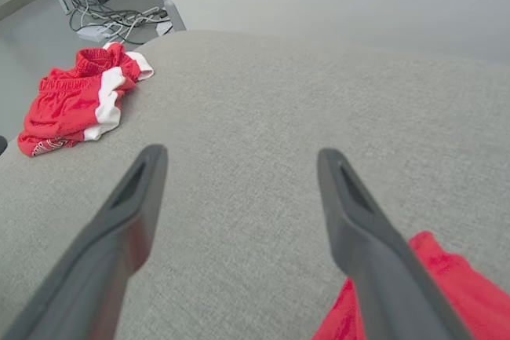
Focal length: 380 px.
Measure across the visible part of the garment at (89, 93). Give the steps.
Real span ~ 19.3 cm
Edges: (18, 144), (143, 56)
Span in the image = sqrt((143 - 18)**2 + (144 - 56)**2) = 153 px
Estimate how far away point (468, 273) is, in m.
0.18
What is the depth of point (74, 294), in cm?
6.3
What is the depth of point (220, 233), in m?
0.28
